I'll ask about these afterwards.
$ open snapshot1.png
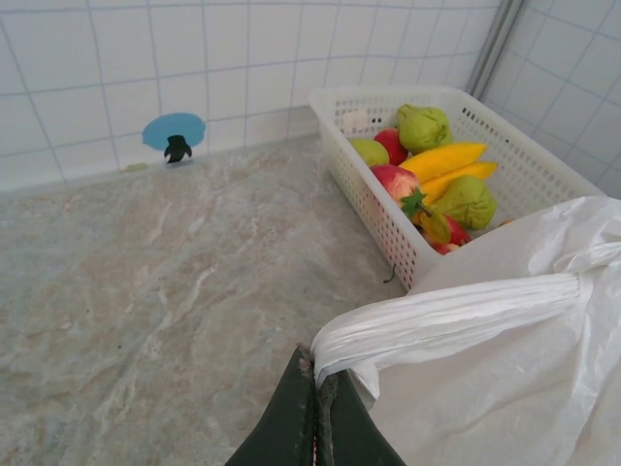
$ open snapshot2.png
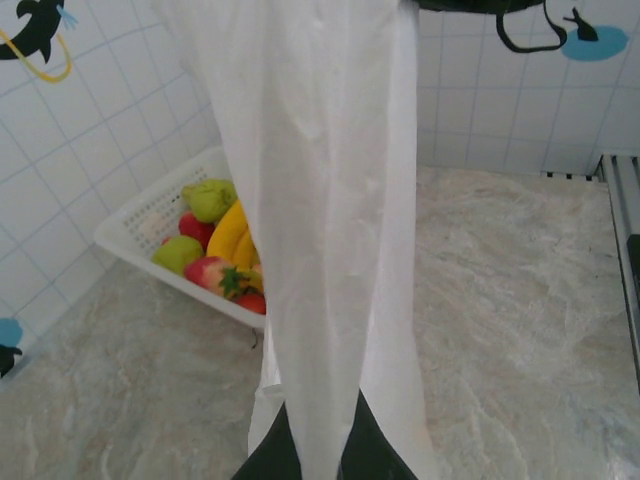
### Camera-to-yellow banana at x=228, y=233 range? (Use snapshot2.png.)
The yellow banana at x=228, y=233 lies at roughly 553 millimeters from the camera.

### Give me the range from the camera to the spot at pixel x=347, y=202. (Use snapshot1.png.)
From the lens, the spot at pixel x=347, y=202 is about 524 millimeters away.

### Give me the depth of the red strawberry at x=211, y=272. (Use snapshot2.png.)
From where the picture was taken, the red strawberry at x=211, y=272 is about 447 millimeters away.

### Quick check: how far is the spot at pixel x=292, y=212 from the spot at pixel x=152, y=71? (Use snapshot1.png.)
As the crow flies, the spot at pixel x=292, y=212 to the spot at pixel x=152, y=71 is 252 millimeters.

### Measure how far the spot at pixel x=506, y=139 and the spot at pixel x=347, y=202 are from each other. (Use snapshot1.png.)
As the crow flies, the spot at pixel x=506, y=139 to the spot at pixel x=347, y=202 is 232 millimeters.

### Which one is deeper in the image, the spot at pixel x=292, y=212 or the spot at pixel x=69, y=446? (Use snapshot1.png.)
Of the two, the spot at pixel x=69, y=446 and the spot at pixel x=292, y=212, the farther is the spot at pixel x=292, y=212.

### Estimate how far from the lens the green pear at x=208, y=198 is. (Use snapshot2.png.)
Looking through the camera, the green pear at x=208, y=198 is about 574 millimeters away.

